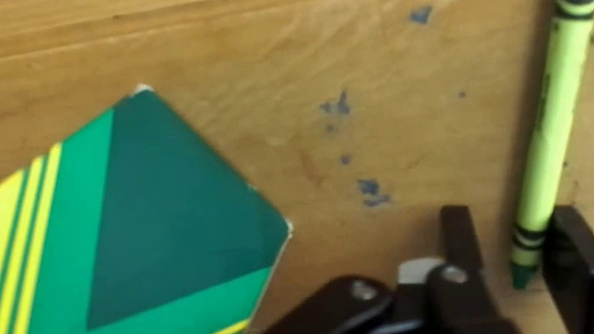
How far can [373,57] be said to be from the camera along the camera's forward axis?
155mm

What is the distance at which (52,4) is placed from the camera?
0.177 metres

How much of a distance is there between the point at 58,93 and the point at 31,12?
0.022 m

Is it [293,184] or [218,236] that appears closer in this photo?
[218,236]

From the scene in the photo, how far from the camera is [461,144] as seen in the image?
15.9cm

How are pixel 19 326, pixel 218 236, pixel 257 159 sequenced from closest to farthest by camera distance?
pixel 19 326 < pixel 218 236 < pixel 257 159

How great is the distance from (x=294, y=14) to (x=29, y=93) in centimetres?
7.9

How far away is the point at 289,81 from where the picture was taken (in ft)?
0.536

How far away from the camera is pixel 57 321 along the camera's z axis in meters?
0.113

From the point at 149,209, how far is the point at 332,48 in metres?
0.057

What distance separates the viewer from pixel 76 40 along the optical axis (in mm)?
176

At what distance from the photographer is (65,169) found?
13.9 centimetres

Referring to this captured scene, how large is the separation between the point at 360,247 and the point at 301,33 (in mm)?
63

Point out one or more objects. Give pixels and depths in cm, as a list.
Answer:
- yellow-green crayon (556, 101): 14.2 cm

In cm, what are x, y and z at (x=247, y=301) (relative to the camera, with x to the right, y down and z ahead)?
(-1.1, 3.1, 14.7)

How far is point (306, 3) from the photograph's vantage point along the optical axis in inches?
6.04

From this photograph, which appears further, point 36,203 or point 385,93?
point 385,93

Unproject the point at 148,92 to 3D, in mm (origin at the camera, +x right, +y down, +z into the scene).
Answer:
(-38, -19, 173)
